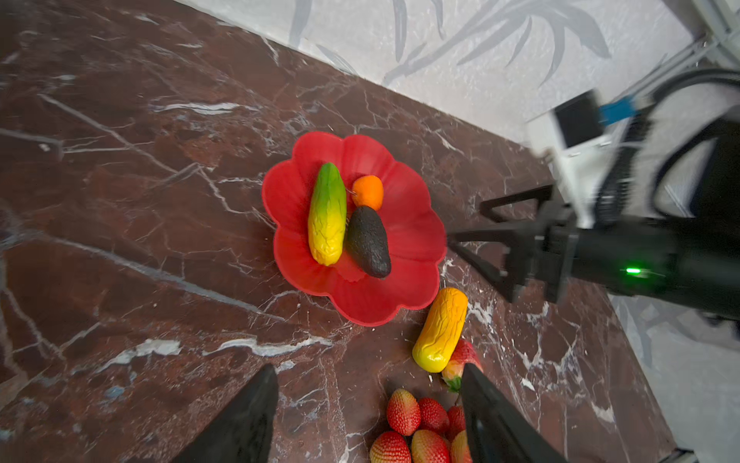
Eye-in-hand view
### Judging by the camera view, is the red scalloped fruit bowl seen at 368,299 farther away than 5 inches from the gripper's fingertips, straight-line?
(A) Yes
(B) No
(A) Yes

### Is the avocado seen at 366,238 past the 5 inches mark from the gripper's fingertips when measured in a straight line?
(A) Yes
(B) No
(A) Yes

